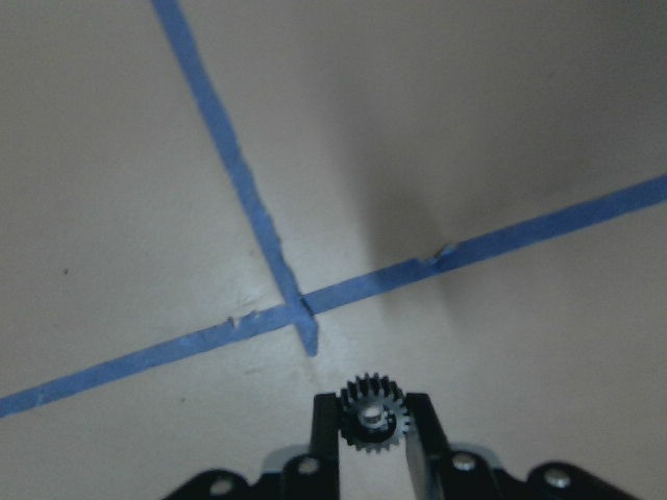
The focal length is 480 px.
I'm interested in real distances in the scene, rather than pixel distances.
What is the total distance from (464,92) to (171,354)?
166 millimetres

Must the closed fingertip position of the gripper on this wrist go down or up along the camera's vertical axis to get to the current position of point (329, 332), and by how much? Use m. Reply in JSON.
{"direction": "up", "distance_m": 0.023}

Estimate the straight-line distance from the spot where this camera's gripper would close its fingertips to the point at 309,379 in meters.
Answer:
0.059

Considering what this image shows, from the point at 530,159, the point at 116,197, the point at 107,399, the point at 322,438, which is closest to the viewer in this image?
the point at 322,438

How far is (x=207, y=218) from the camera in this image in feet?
0.655

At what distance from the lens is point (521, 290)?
0.193 meters

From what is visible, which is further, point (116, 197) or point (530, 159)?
point (116, 197)

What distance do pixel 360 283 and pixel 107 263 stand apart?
4.34 inches

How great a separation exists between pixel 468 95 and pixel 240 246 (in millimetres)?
107

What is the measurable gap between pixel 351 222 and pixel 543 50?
3.67 inches

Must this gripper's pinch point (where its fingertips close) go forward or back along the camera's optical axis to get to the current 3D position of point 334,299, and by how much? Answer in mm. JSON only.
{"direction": "forward", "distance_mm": 43}

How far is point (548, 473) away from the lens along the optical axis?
10.5cm

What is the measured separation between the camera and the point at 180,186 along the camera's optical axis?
19.7 centimetres

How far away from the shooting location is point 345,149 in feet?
0.612

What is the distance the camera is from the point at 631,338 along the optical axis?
0.634 feet

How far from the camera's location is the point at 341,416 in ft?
0.487

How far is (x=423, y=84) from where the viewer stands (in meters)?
0.178

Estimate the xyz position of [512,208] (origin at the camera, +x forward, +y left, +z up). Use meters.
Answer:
(0.185, -0.066, 0.015)

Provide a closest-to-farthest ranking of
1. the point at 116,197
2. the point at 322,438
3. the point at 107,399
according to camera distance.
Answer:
the point at 322,438 < the point at 116,197 < the point at 107,399

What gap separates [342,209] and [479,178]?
0.178ft

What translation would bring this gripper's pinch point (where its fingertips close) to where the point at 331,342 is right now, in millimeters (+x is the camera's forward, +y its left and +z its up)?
(48, 14, 19)

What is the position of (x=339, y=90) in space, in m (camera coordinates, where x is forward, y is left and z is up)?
(0.181, 0.000, 0.059)

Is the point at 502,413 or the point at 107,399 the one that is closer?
the point at 502,413

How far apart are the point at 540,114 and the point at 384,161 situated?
5.9 centimetres

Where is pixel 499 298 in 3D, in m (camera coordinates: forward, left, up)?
(0.195, -0.065, -0.021)

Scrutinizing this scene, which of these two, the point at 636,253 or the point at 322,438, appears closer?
the point at 322,438

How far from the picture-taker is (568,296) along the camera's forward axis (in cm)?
19.2
